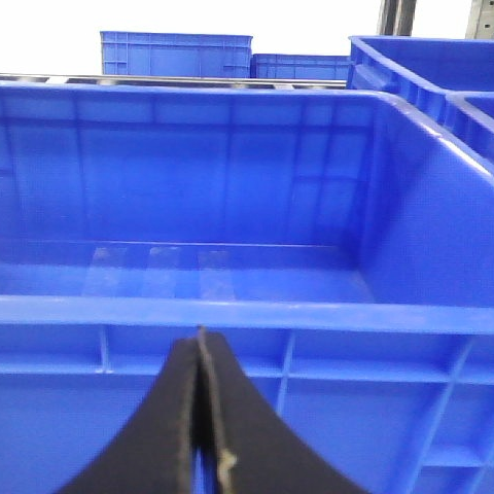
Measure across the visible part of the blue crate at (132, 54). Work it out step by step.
Actual size ≈ 36.0 cm
Edges: (102, 52), (250, 57)
Apparent size = √((250 - 102)² + (57 - 52)²) = 148 px
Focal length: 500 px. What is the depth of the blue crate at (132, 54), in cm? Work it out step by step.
Distance from the camera = focal length × actual size / apparent size = 500 × 36.0 / 148 = 121.6 cm
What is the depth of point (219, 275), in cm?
45.8
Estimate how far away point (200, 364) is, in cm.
9.8
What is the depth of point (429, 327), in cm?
17.1
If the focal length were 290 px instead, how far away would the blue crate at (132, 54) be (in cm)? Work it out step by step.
Distance from the camera = focal length × actual size / apparent size = 290 × 36.0 / 148 = 70.5 cm
